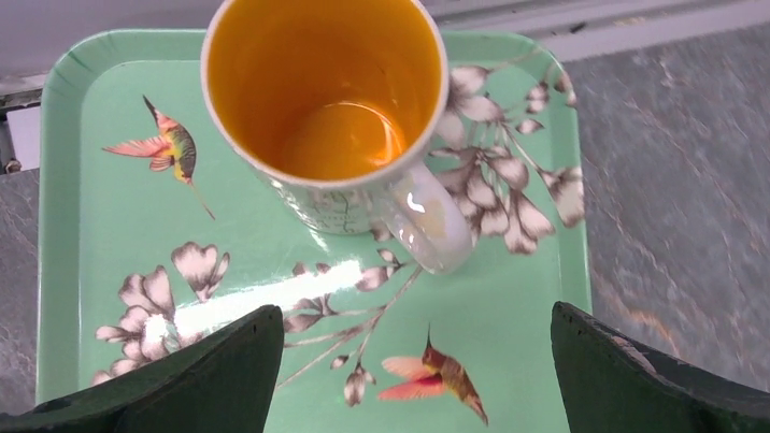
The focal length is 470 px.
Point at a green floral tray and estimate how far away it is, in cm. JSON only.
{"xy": [417, 400], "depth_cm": 27.5}
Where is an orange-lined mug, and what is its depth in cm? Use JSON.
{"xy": [326, 70], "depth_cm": 23.9}
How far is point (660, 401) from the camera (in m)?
0.081
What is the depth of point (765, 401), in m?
0.076
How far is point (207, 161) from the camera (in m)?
0.273
